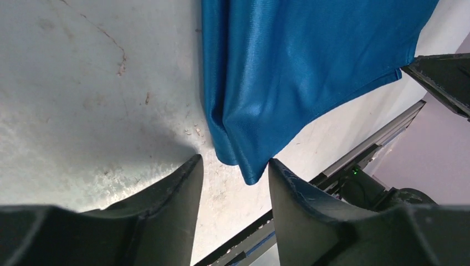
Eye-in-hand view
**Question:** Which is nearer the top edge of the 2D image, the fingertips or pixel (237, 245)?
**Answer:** The fingertips are nearer the top of the 2D image than pixel (237, 245).

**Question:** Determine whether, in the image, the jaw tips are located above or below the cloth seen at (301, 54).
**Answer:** The jaw tips appear below the cloth seen at (301, 54) in the image.

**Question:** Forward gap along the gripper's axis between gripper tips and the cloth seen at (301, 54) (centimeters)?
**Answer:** Estimated 5.0cm.

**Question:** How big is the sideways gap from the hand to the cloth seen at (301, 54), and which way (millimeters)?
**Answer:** 42mm to the right, more or less.

